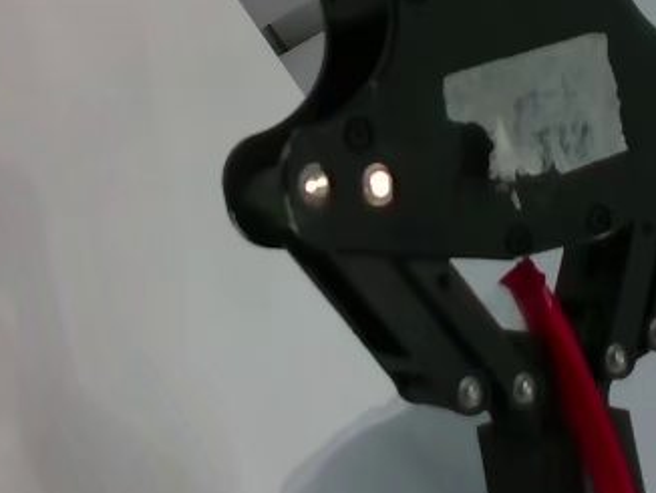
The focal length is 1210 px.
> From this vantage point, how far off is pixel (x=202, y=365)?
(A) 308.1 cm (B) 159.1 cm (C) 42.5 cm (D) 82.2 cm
(C) 42.5 cm
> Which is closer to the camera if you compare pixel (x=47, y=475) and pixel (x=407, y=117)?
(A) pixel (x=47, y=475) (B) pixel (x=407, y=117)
(B) pixel (x=407, y=117)
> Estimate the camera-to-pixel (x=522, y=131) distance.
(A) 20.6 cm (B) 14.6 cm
(A) 20.6 cm
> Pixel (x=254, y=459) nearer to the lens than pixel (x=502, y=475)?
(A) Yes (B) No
(B) No
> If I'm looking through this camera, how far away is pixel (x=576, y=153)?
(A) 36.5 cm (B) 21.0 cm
(B) 21.0 cm
